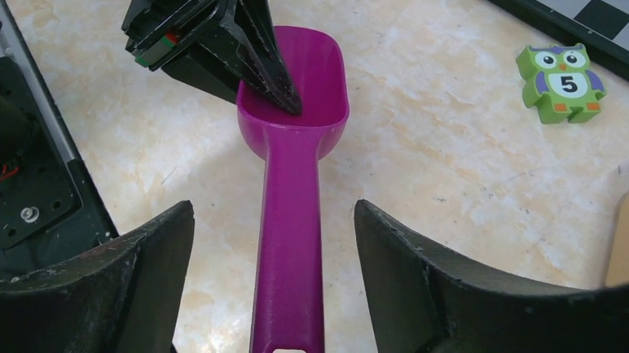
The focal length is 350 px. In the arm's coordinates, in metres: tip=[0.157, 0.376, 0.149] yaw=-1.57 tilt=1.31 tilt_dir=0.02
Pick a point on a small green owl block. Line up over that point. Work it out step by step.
Small green owl block: pixel (563, 89)
Going straight down, the gripper lands at: (274, 208)
Error right in the image ≈ 0.228 m
Error up in the image ≈ 0.131 m
Image right, in the arm's axes = (cos(yaw), sin(yaw)) = (cos(-1.57), sin(-1.57)) = (0.001, -1.000)
Image up, in the arm's axes = (-sin(yaw), cos(yaw)) = (1.000, 0.001)
Move = error right × image right + error up × image up = 0.228 × (0.001, -1.000) + 0.131 × (1.000, 0.001) = (0.131, -0.228) m
Goal = tip + move = (0.157, 0.376) + (0.131, -0.228) = (0.288, 0.148) m
Length of the move = √(0.131² + (-0.228)²) = 0.263 m
Lined up already (within 0.02 m)? 0.263 ≥ 0.02, so no
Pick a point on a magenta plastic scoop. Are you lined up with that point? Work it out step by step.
Magenta plastic scoop: pixel (292, 141)
Going straight down, the gripper lands at: (274, 208)
Error right in the image ≈ 0.008 m
Error up in the image ≈ 0.028 m
Image right, in the arm's axes = (cos(yaw), sin(yaw)) = (cos(-1.57), sin(-1.57)) = (0.001, -1.000)
Image up, in the arm's axes = (-sin(yaw), cos(yaw)) = (1.000, 0.001)
Move = error right × image right + error up × image up = 0.008 × (0.001, -1.000) + 0.028 × (1.000, 0.001) = (0.028, -0.008) m
Goal = tip + move = (0.157, 0.376) + (0.028, -0.008) = (0.185, 0.368) m
Length of the move = √(0.028² + (-0.008)²) = 0.029 m
Lined up (within 0.02 m)? 0.029 ≥ 0.02, so no
